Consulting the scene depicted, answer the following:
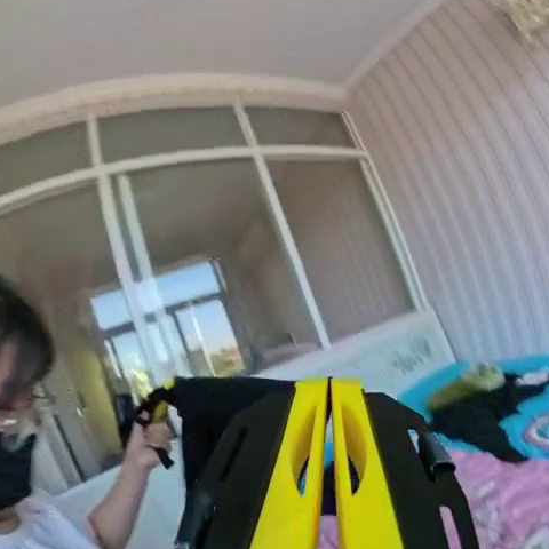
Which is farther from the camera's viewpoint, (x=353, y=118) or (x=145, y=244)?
(x=353, y=118)

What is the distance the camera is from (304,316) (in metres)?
2.015

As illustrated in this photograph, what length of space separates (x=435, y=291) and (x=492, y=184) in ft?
2.992

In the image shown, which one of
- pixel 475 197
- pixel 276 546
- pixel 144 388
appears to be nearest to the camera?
pixel 276 546

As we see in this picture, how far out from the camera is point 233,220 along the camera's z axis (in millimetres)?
2024

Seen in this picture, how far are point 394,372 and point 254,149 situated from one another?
1.716m

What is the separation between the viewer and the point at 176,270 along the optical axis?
1.828 m

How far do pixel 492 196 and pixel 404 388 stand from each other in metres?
1.393

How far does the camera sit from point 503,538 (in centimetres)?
46.7

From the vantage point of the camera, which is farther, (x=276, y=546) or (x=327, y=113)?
(x=327, y=113)

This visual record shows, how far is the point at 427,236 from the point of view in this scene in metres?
2.264

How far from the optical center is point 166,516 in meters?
1.309

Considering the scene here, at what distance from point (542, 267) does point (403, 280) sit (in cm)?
111.0

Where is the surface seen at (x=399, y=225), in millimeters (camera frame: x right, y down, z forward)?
(957, -420, 2451)

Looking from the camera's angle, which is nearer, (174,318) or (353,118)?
(174,318)

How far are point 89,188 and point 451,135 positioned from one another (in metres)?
2.197

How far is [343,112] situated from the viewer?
102.10 inches

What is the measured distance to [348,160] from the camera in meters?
2.494

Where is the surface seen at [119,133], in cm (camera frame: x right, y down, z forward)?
(-91.6, -88.3, 180.7)

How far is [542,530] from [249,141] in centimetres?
240.1

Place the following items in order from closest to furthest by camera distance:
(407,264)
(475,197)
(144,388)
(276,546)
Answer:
(276,546), (144,388), (475,197), (407,264)

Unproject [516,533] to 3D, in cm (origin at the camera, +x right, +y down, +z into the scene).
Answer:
(60.4, 60.2, 45.8)

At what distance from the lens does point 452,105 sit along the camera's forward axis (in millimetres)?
1863
